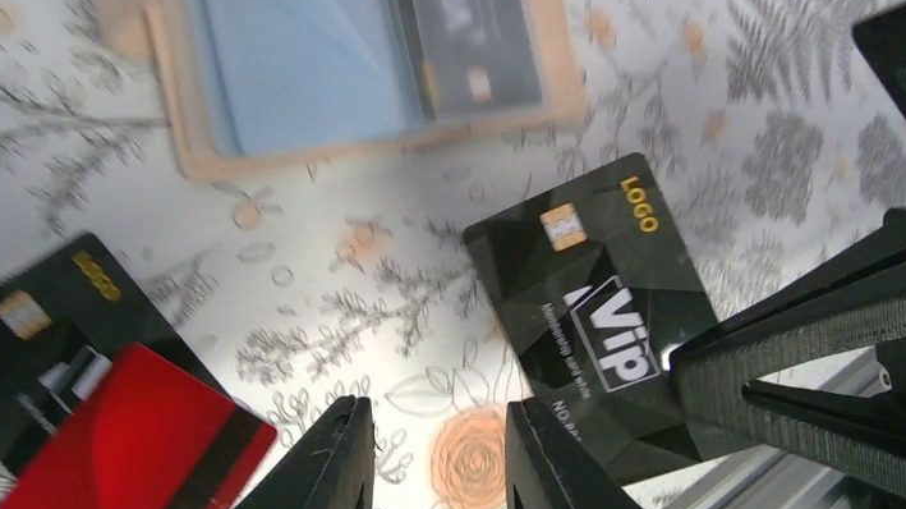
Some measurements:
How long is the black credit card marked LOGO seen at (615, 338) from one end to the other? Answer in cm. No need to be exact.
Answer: 3 cm
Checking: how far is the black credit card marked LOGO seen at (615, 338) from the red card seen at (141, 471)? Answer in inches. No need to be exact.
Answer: 6 in
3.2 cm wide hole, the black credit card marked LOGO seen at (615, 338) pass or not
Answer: yep
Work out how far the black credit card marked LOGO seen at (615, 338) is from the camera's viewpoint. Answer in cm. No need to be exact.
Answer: 15 cm
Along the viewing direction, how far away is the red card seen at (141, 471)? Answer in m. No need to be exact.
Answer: 0.16 m
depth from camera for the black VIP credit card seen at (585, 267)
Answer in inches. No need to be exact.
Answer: 6 in
